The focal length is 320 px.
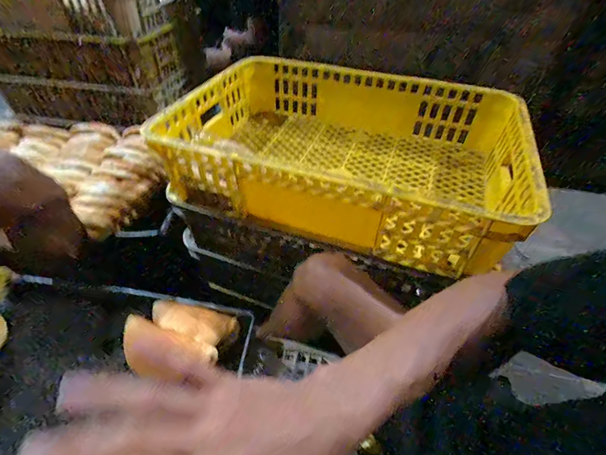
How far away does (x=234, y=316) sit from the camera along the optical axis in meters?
0.57

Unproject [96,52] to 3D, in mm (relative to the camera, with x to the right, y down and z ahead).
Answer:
(-618, -523, 963)

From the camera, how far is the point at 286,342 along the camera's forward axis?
597 millimetres

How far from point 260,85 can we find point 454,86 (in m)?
0.47

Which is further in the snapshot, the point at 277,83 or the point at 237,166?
the point at 277,83

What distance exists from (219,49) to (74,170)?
68.2 cm

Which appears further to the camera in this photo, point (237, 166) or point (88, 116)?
point (88, 116)

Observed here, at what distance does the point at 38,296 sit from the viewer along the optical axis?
596mm

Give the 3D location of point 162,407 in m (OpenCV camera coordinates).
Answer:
(-0.084, 0.108, 0.192)

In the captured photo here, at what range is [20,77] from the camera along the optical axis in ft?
3.44

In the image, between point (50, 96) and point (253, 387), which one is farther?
point (50, 96)

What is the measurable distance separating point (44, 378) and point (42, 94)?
994mm

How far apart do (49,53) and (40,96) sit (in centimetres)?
17.7

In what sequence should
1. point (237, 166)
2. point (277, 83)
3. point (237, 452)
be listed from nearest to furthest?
point (237, 452)
point (237, 166)
point (277, 83)

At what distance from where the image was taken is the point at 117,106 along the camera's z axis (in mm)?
1072

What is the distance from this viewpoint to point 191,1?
1063mm

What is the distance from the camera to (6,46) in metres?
0.98

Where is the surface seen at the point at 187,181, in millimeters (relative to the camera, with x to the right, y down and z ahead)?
(-206, -82, 574)

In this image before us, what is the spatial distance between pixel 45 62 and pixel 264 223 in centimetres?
99.7

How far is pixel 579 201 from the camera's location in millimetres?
383

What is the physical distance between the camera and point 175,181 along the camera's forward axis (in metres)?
0.59

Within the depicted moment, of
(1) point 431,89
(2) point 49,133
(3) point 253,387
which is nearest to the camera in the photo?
(3) point 253,387

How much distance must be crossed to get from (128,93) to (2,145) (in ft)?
1.46
